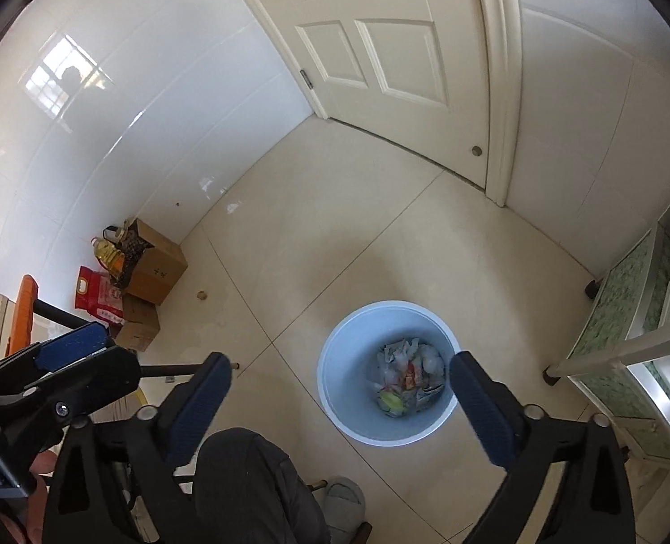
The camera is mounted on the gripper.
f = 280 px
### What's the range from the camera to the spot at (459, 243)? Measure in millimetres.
733 millimetres

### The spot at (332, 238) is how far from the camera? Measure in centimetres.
89.6 centimetres

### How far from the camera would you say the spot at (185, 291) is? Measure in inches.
42.3 inches

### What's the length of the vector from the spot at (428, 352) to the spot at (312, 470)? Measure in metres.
0.458 metres

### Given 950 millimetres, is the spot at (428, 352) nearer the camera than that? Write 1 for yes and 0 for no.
1

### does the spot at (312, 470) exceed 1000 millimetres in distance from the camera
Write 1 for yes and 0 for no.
0

